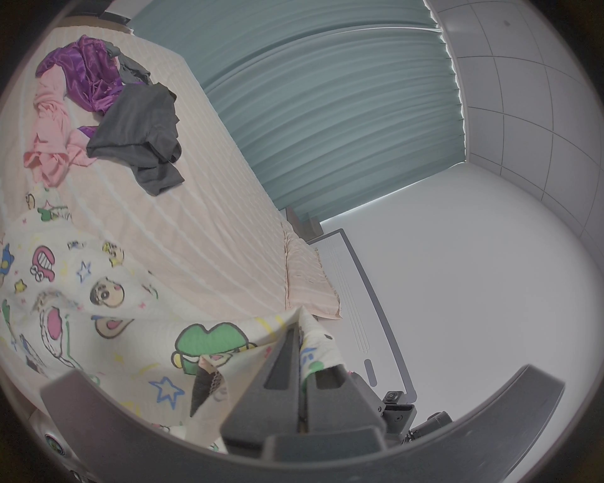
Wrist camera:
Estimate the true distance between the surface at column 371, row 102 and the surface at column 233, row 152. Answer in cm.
They're about 130 cm apart.
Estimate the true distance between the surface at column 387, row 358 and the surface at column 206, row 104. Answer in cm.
They're about 185 cm apart.
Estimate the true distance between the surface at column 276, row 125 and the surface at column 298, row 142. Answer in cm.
They're about 25 cm apart.
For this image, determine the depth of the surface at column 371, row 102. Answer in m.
The camera is 1.13 m from the surface at column 371, row 102.
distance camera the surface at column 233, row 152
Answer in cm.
I'd say 94 cm.
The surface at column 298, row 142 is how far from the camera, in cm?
It's 134 cm away.
